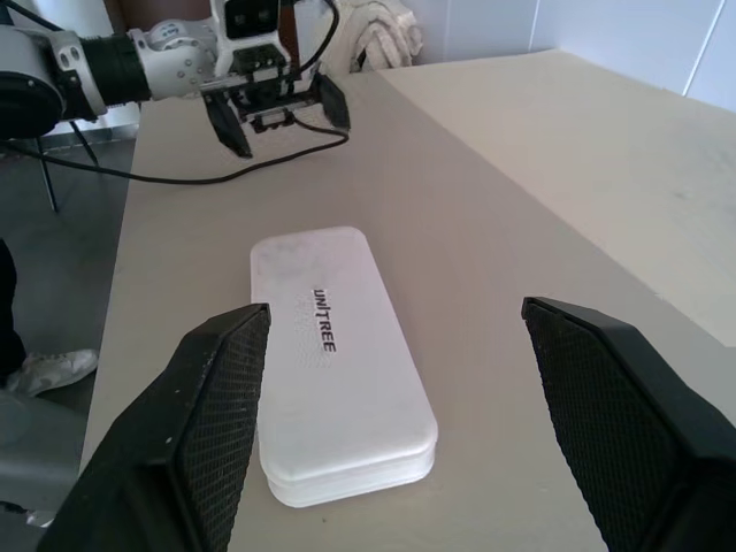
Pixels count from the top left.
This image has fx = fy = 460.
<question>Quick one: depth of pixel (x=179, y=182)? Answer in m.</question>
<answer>0.459</answer>
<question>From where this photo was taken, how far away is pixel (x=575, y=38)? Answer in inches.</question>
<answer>31.5</answer>
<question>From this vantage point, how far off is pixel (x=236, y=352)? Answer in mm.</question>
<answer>79</answer>
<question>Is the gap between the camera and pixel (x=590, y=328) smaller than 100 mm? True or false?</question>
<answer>true</answer>
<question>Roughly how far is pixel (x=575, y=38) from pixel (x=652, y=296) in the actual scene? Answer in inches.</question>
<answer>26.2</answer>
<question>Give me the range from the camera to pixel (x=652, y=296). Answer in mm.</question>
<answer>327</answer>
